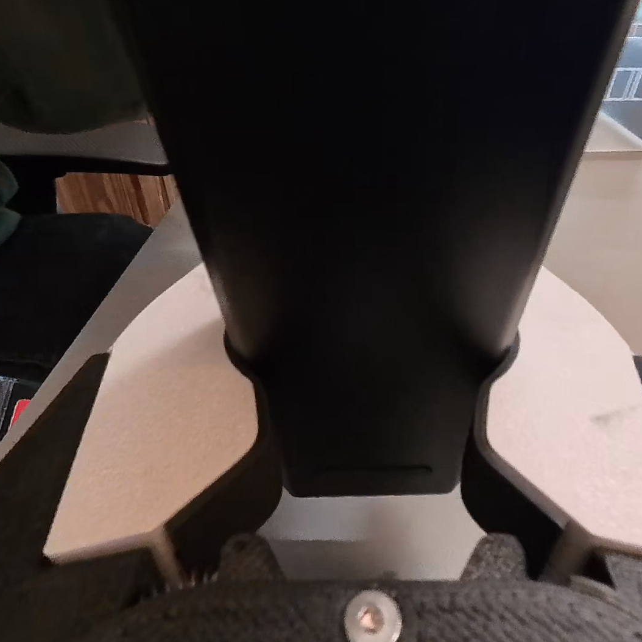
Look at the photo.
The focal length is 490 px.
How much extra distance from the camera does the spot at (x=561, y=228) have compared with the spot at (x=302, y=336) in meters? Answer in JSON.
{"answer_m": 0.248}
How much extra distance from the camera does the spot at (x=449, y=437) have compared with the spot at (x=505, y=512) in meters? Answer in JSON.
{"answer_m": 0.030}
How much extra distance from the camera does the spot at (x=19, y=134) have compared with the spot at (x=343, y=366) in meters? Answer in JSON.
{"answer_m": 0.332}
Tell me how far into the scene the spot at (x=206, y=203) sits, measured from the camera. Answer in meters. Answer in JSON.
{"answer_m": 0.063}
